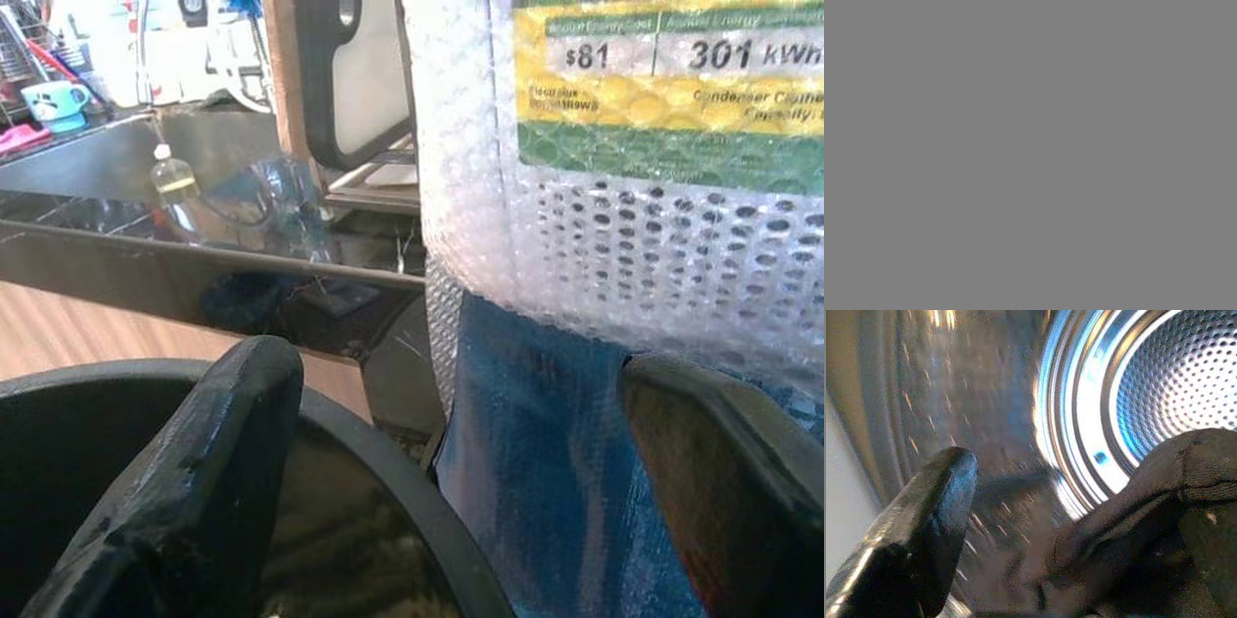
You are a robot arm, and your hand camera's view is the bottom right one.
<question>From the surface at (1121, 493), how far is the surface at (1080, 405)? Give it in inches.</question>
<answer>Around 19.8 in.</answer>
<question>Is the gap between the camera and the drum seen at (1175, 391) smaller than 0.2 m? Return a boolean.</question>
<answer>False</answer>
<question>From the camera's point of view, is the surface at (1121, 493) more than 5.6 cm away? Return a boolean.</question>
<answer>True</answer>
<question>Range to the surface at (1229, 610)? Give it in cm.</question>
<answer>The depth is 6.9 cm.</answer>
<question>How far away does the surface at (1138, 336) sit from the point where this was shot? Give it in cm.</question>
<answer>Close to 48.4 cm.</answer>
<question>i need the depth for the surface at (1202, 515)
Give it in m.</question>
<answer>It's about 0.074 m away.</answer>
